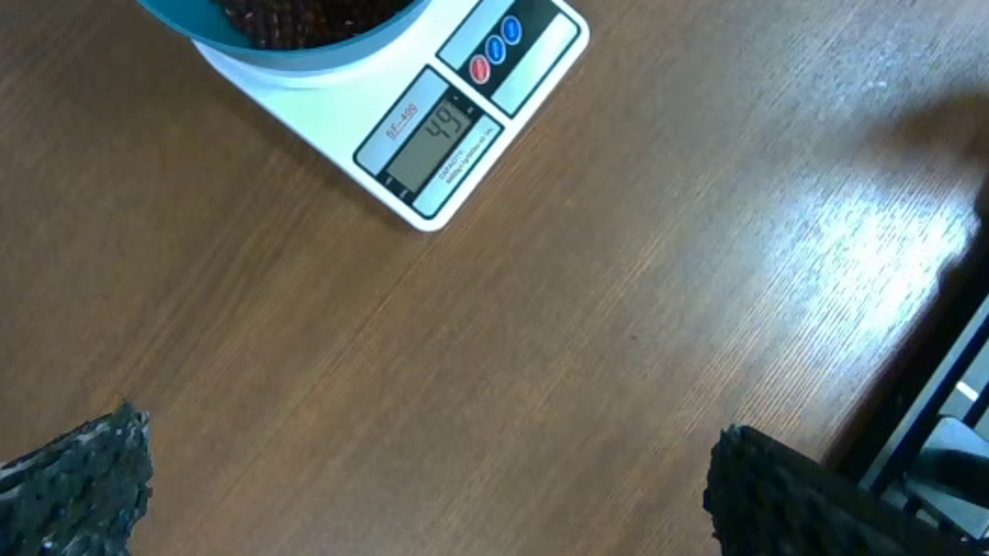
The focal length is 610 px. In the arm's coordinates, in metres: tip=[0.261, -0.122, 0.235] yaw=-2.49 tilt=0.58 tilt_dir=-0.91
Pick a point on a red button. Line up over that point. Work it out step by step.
Red button: at (482, 69)
Where the gripper would land: (439, 352)
Gap right in the picture ≈ 0.023 m
Gap up in the picture ≈ 0.155 m
Picture right, in the arm's axes = (cos(yaw), sin(yaw)) = (cos(-2.49), sin(-2.49)) = (-0.795, -0.606)
Picture up, in the arm's axes = (-sin(yaw), cos(yaw)) = (0.606, -0.795)
Move = gap right × picture right + gap up × picture up = 0.023 × (-0.795, -0.606) + 0.155 × (0.606, -0.795) = (0.076, -0.137) m
Goal = tip + move = (0.261, -0.122) + (0.076, -0.137) = (0.337, -0.259) m
Length of the move = √(0.076² + (-0.137)²) = 0.157 m
Lined up before the move (within 0.02 m)? 0.157 ≥ 0.02, so no
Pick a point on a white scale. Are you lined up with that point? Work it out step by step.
White scale: at (415, 114)
Where the gripper would land: (439, 352)
Gap right in the picture ≈ -0.014 m
Gap up in the picture ≈ 0.129 m
Picture right, in the arm's axes = (cos(yaw), sin(yaw)) = (cos(-2.49), sin(-2.49)) = (-0.795, -0.606)
Picture up, in the arm's axes = (-sin(yaw), cos(yaw)) = (0.606, -0.795)
Move = gap right × picture right + gap up × picture up = -0.014 × (-0.795, -0.606) + 0.129 × (0.606, -0.795) = (0.089, -0.094) m
Goal = tip + move = (0.261, -0.122) + (0.089, -0.094) = (0.350, -0.216) m
Length of the move = √(0.089² + (-0.094)²) = 0.129 m
Lined up (within 0.02 m)? 0.129 ≥ 0.02, so no
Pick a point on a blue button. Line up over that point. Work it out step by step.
Blue button: at (510, 27)
Where the gripper would land: (439, 352)
Gap right in the picture ≈ 0.038 m
Gap up in the picture ≈ 0.181 m
Picture right, in the arm's axes = (cos(yaw), sin(yaw)) = (cos(-2.49), sin(-2.49)) = (-0.795, -0.606)
Picture up, in the arm's axes = (-sin(yaw), cos(yaw)) = (0.606, -0.795)
Move = gap right × picture right + gap up × picture up = 0.038 × (-0.795, -0.606) + 0.181 × (0.606, -0.795) = (0.079, -0.167) m
Goal = tip + move = (0.261, -0.122) + (0.079, -0.167) = (0.340, -0.289) m
Length of the move = √(0.079² + (-0.167)²) = 0.185 m
Lined up before the move (within 0.02 m)? 0.185 ≥ 0.02, so no
